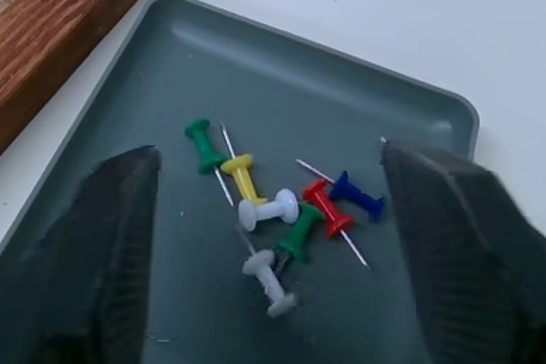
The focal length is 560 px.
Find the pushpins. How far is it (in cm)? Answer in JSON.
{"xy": [282, 210], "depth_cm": 13.4}
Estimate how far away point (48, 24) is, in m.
0.14
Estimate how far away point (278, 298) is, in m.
0.12
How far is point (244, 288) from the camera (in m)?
0.12
